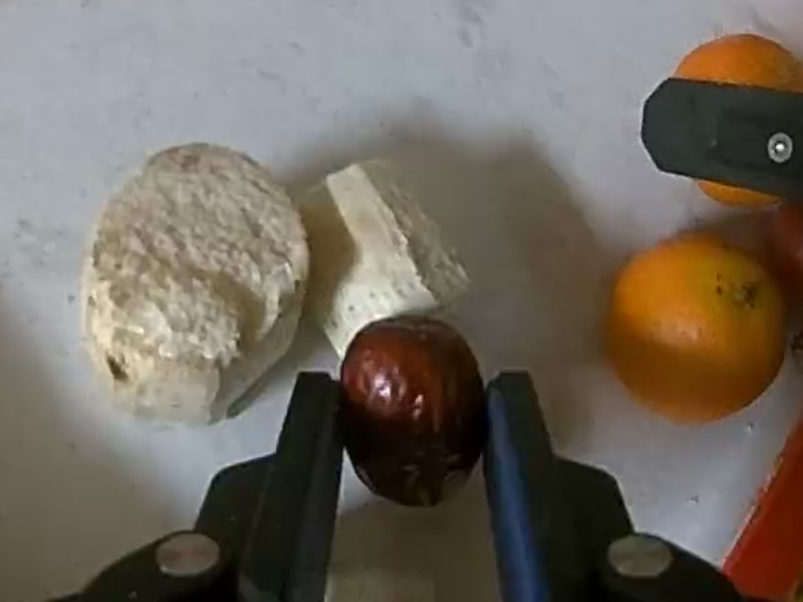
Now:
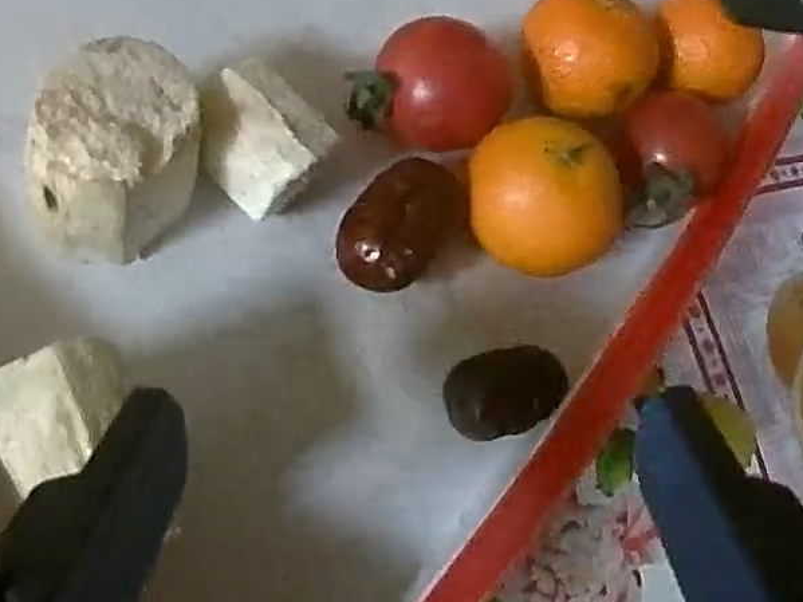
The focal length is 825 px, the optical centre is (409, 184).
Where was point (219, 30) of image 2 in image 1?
[311, 107]
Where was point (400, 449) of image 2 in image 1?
out of view
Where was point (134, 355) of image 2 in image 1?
hidden
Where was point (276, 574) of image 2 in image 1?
out of view
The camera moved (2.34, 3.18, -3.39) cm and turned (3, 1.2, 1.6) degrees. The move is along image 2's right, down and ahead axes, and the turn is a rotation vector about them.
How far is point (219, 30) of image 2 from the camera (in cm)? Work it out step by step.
In image 1: (311, 107)
Lens distortion: small
Corrected for the turn = (311, 107) rotated by (-3, -1.2, -1.6) degrees = (292, 153)
Shift in y = 153 − 30 = 123 px
Pixels from centre = 153 − 184 = -31 px
Depth = (focal length × move down − pixels from centre × move ahead) ÷ shift = (825 × 3.18 − (-31) × (-3.39)) ÷ 123 = (2623.5 − 105.09) ÷ 123 = 2518.41 ÷ 123 = 20.5 cm
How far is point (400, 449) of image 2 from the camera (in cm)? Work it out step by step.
In image 1: out of view, so can't triangulate
Depth ≈ 16.1 cm
